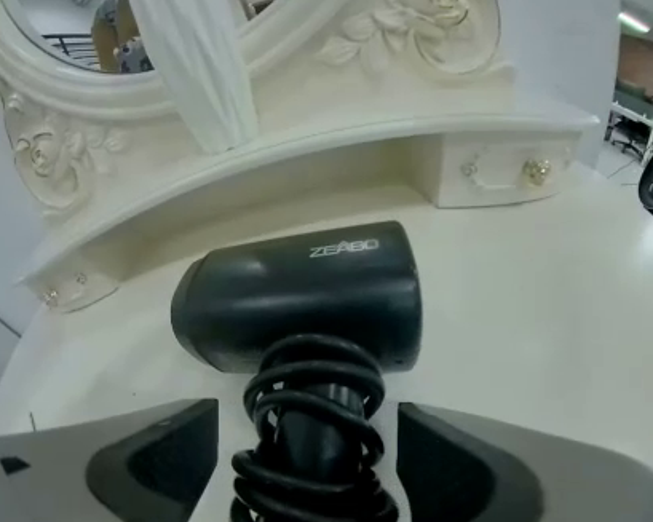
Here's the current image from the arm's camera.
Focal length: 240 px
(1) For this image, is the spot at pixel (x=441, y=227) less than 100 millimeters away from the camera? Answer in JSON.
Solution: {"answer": false}
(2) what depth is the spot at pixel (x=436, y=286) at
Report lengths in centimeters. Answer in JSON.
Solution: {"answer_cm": 15.9}
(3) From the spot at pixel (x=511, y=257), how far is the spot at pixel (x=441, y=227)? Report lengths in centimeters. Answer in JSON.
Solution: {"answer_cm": 6.1}
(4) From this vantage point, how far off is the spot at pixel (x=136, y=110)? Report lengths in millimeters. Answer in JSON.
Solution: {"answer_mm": 210}
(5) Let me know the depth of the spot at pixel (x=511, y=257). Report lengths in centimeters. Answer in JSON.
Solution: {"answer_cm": 16.1}
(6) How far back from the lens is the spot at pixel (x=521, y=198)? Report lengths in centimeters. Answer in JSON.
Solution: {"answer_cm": 19.8}
